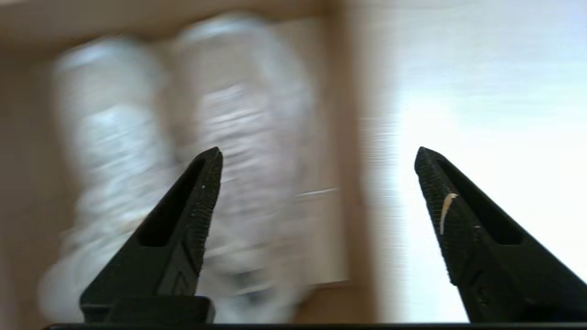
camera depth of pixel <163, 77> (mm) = 271
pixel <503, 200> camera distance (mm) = 290
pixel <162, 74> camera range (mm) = 271
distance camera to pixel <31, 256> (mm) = 281
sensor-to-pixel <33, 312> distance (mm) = 283
